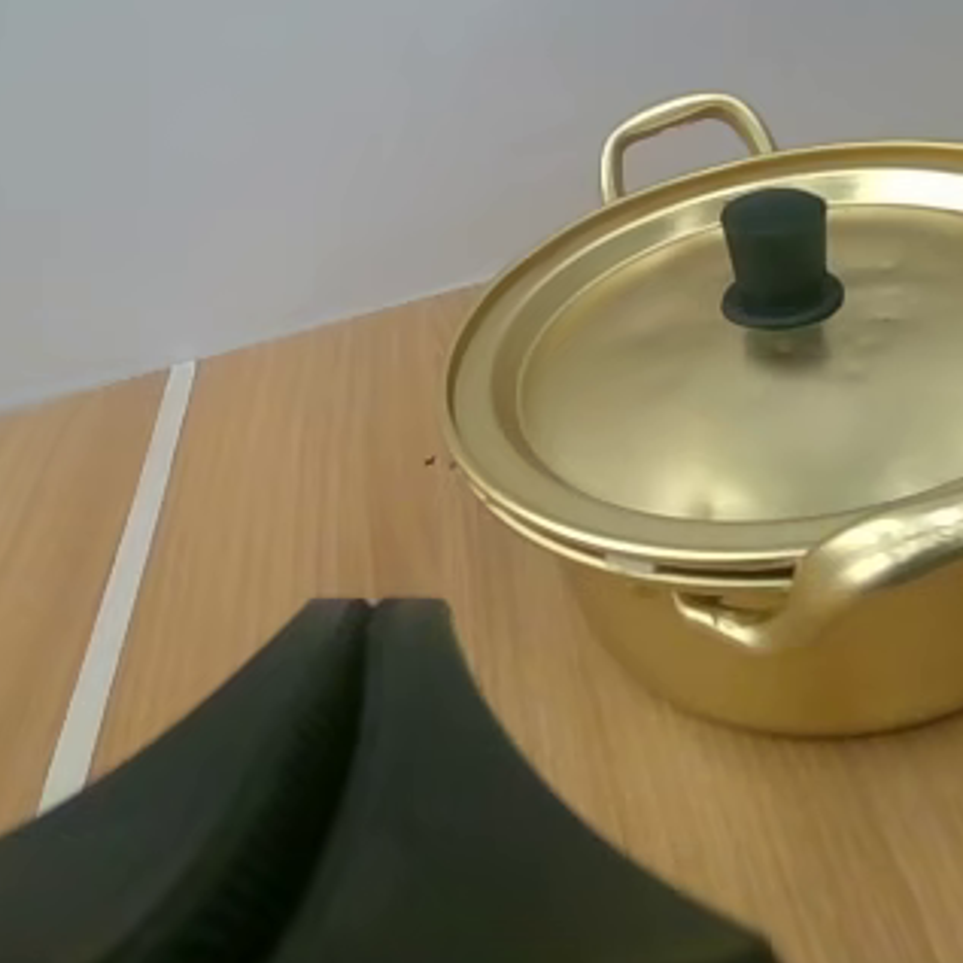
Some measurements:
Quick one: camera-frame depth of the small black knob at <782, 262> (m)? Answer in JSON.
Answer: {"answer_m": 0.258}
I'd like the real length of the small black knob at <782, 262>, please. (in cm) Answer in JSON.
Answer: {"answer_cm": 3.2}
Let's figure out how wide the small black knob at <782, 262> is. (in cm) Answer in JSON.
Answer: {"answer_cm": 2.1}
